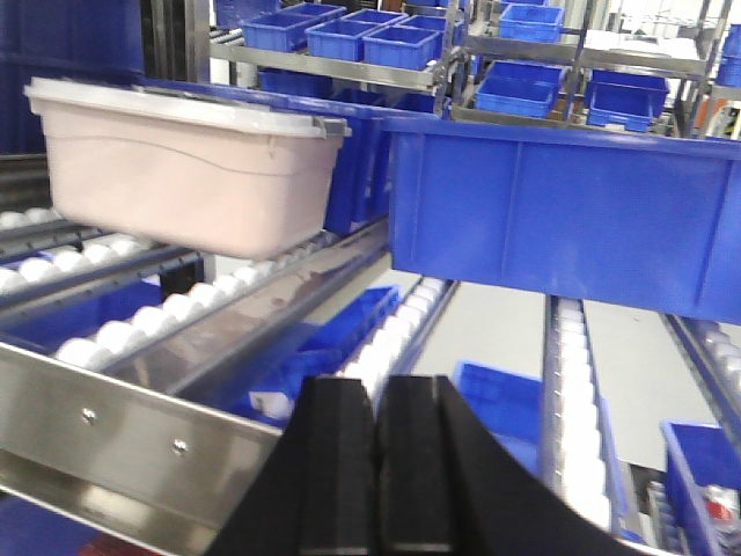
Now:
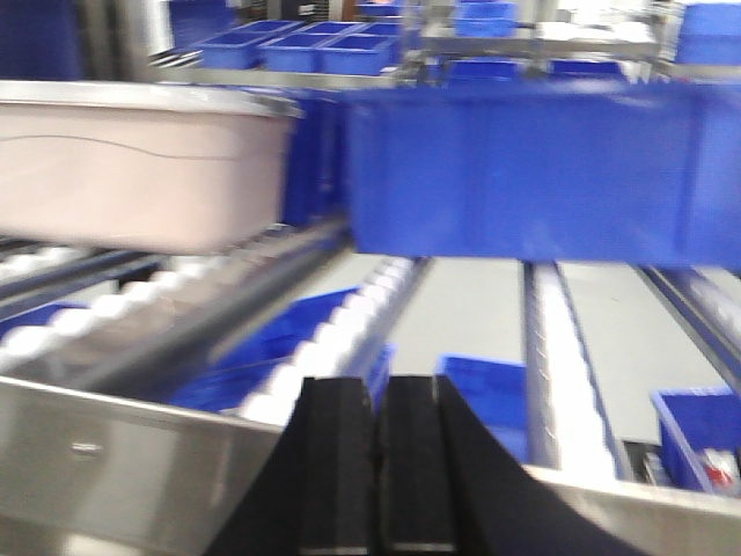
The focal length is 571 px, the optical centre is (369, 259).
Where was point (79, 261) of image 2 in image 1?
[144, 253]
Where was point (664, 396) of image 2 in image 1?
[673, 425]
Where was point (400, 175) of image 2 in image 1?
[439, 202]
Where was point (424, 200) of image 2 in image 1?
[460, 228]
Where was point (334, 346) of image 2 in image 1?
[371, 369]
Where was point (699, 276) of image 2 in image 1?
[714, 326]
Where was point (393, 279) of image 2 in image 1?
[426, 302]
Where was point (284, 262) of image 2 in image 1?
[327, 278]
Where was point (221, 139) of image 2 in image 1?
[279, 158]
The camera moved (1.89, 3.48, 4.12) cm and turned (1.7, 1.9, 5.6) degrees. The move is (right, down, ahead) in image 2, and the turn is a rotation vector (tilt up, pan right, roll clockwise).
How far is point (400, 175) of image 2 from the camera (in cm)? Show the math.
Match in image 1: (439, 202)
Lens distortion: small
Without the rotation = (439, 202) rotated by (-1.7, -1.9, -5.6) degrees = (415, 214)
Shift in y = 214 - 175 = 39 px
Pixels from centre = 214 - 259 = -45 px
Depth = (focal length * move down - pixels from centre * move ahead) / shift = (571 * 3.48 - (-45) * 4.12) / 39 = (1987.08 - (-185.4)) / 39 = 2172.48 / 39 = 55.7 cm
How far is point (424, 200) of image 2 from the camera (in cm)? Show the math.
Match in image 1: (460, 228)
Lens distortion: small
Without the rotation = (460, 228) rotated by (-1.7, -1.9, -5.6) degrees = (438, 237)
Shift in y = 237 - 200 = 37 px
Pixels from centre = 237 - 259 = -22 px
Depth = (focal length * move down - pixels from centre * move ahead) / shift = (571 * 3.48 - (-22) * 4.12) / 37 = (1987.08 - (-90.64)) / 37 = 2077.72 / 37 = 56.2 cm
